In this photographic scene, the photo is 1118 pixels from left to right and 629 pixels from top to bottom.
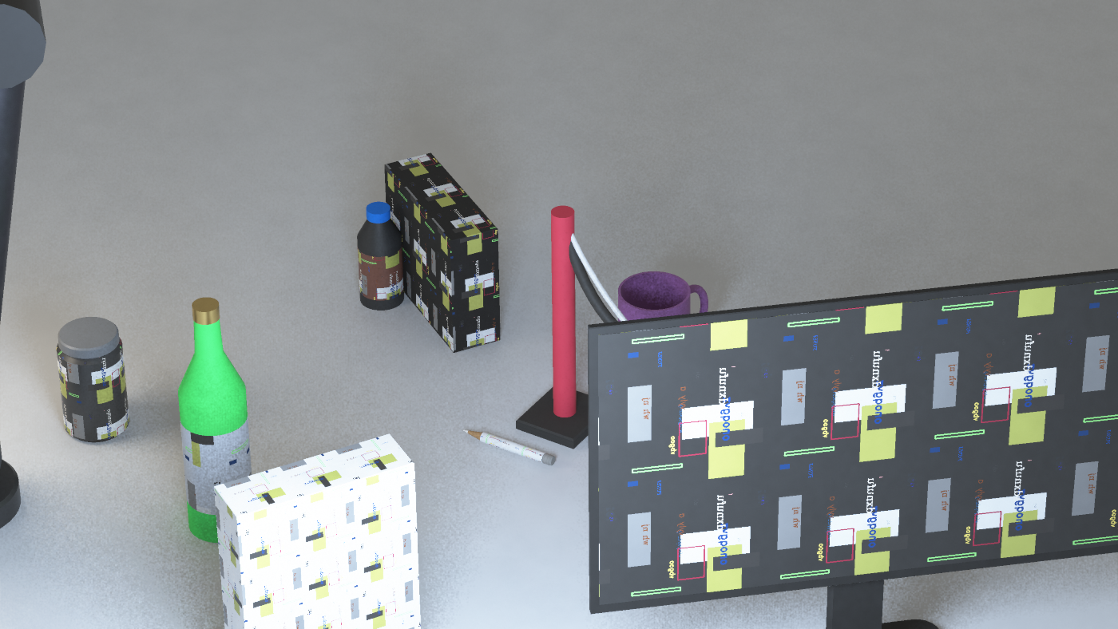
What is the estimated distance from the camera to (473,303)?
444.6 cm

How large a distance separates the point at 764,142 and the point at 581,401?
0.67 metres

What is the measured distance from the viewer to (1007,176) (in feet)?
15.76

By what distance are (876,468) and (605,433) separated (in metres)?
0.30

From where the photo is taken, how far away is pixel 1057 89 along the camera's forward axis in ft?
16.39

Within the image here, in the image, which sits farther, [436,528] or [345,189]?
[345,189]

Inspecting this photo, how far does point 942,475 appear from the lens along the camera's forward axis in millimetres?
3795

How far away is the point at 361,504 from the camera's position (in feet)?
12.34

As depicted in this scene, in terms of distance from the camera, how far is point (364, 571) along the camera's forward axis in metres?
3.81

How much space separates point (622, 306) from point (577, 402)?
130mm

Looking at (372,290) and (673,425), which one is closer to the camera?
(673,425)

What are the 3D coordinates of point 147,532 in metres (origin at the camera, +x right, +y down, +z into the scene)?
(-0.472, 0.249, 4.174)

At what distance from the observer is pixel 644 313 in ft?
14.30

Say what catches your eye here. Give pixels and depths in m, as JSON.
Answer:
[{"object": "bottle", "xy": [211, 421], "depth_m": 4.062}]

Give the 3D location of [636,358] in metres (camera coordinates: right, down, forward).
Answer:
(0.078, 0.044, 3.645)

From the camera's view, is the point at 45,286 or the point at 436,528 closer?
the point at 436,528

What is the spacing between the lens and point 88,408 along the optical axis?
428.8cm

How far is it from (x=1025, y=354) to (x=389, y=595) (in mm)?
714
